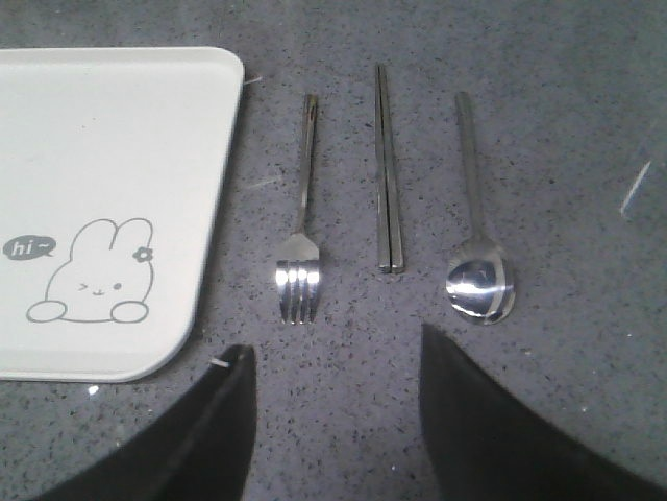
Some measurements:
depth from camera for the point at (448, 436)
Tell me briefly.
From where the picture was taken, the point at (448, 436) is about 9.3 cm away.

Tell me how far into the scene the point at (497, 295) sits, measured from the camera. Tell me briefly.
From where the picture was taken, the point at (497, 295) is about 27.7 cm away.

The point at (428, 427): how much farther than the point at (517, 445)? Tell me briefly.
The extra depth of the point at (428, 427) over the point at (517, 445) is 3.3 cm.

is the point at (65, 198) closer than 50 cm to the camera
yes

